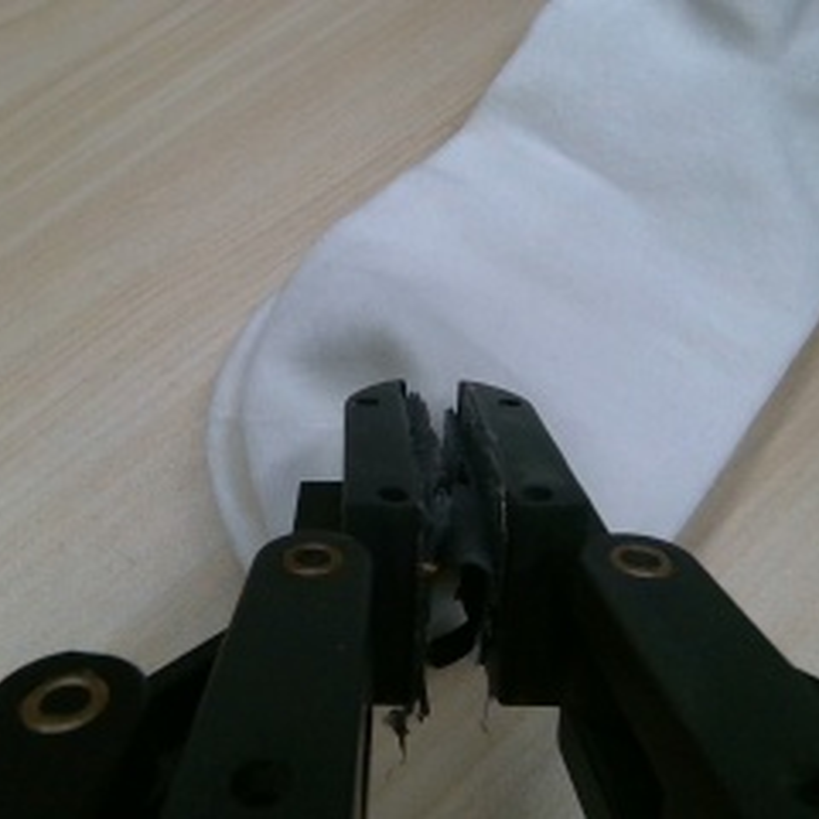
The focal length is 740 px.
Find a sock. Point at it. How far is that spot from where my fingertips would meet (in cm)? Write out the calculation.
Where the fingertips would meet: at (432, 459), depth ≈ 11.4 cm
Sock: at (592, 264), depth ≈ 13.5 cm
Ahead = object depth − fingertip depth = 13.5 − 11.4 = 2.1 cm
Right of the fingertips ≈ 3.1 cm
Down from the fingertips ≈ -3.4 cm
Distance = √(ahead² + right² + down²) = √(2.1² + 3.1² + (-3.4)²) = 5.1 cm
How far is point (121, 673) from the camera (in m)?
0.060
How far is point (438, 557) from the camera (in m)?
0.087
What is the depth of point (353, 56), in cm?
18.8
